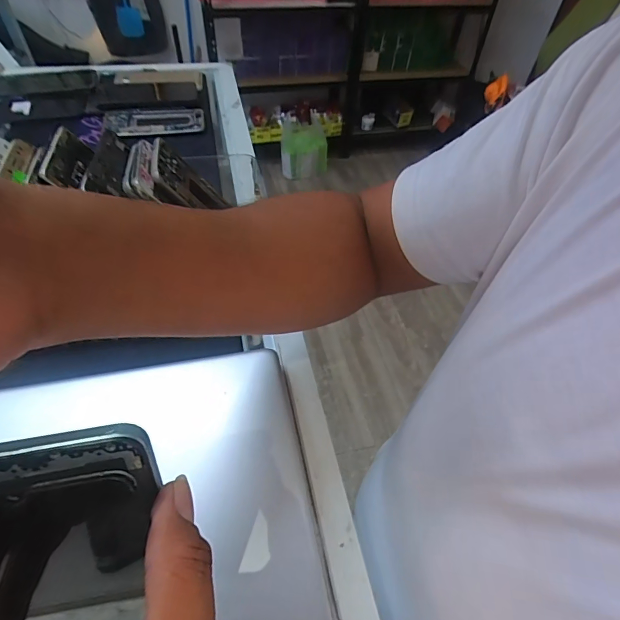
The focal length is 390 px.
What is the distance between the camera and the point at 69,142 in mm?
328

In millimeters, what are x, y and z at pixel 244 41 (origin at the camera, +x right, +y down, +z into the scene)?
(-307, -1273, 1835)

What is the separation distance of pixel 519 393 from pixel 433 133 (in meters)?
2.77

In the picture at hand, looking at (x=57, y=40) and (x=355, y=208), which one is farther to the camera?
(x=57, y=40)

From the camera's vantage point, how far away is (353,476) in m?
1.31

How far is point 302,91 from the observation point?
7.093 feet

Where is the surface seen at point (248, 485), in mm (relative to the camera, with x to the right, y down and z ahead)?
(-42, 121, 279)

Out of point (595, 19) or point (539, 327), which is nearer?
point (539, 327)

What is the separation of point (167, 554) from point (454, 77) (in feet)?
8.69

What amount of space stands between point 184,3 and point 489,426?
7.019 ft

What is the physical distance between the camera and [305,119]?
2.22m

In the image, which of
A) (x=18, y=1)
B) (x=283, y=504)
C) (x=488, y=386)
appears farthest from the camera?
(x=18, y=1)

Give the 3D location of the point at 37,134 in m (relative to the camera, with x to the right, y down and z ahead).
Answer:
(-0.415, -0.267, 0.600)

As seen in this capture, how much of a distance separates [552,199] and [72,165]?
34.5 cm

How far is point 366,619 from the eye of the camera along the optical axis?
25.5cm

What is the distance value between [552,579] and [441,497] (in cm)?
7.7

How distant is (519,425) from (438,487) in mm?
83

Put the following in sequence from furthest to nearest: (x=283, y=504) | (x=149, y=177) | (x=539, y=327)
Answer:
(x=149, y=177)
(x=283, y=504)
(x=539, y=327)

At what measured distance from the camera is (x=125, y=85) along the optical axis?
2.108 feet

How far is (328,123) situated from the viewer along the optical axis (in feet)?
7.59

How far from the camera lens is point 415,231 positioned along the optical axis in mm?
257

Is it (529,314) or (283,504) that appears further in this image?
(283,504)

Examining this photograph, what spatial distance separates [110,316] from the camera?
0.17m
